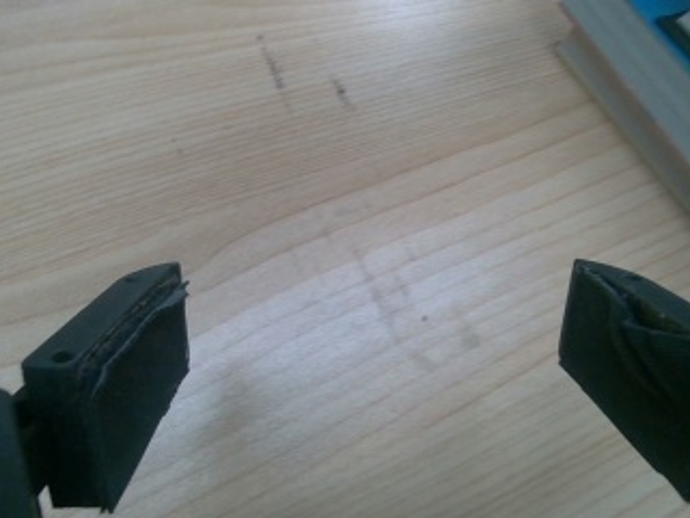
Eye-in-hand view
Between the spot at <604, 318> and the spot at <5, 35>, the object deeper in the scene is the spot at <5, 35>.
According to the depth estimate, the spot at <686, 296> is 16 cm from the camera.
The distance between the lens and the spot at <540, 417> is 14 cm.
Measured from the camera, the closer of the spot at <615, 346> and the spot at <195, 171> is the spot at <615, 346>.
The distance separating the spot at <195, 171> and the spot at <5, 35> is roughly 10 cm.
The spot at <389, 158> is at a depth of 17 cm.
